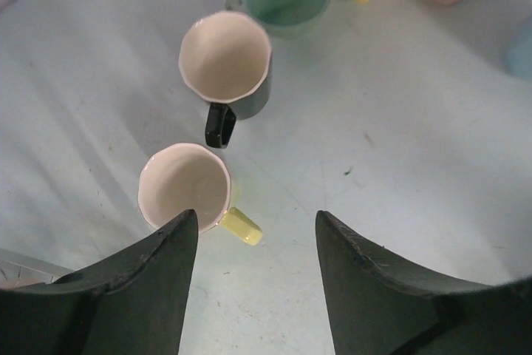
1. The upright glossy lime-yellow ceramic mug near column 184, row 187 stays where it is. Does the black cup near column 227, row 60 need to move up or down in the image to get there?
Down.
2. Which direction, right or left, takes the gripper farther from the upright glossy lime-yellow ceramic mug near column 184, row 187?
Right.
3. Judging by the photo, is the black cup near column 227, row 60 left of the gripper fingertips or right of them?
Left.
